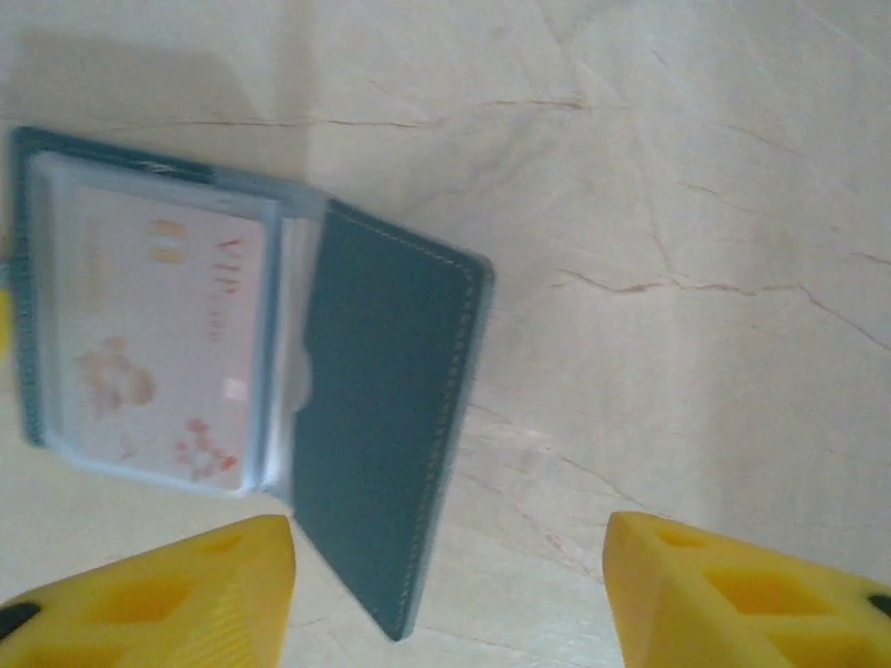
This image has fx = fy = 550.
Suppose the planner mirrors the frame horizontally. Which side, left or right, holds the teal bifold card holder located at [230, 333]?
Options: right | left
=> right
Is there more horizontal room between the teal bifold card holder located at [230, 333] and the right edge of the photo than between it and the left edge?
Options: no | yes
=> yes
